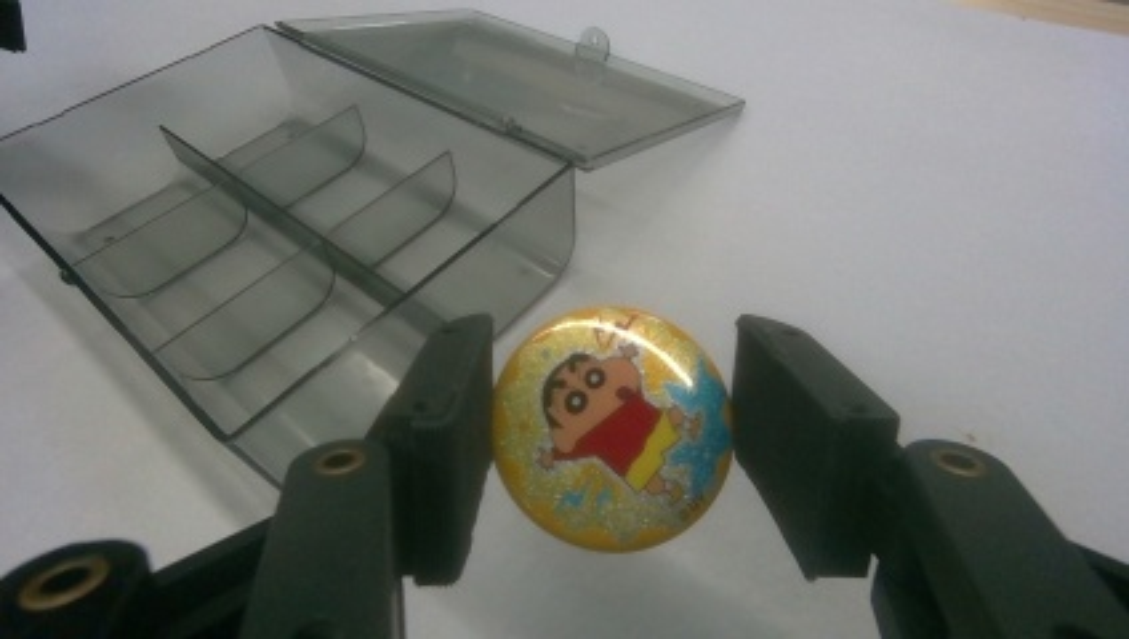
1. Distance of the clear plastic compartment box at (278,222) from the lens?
around 0.214 metres
